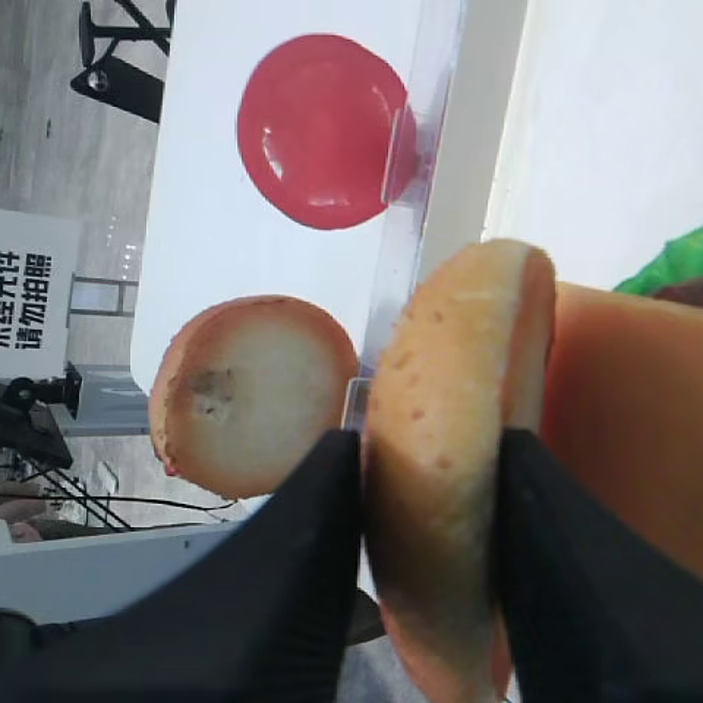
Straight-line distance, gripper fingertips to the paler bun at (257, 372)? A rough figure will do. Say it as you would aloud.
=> twenty centimetres
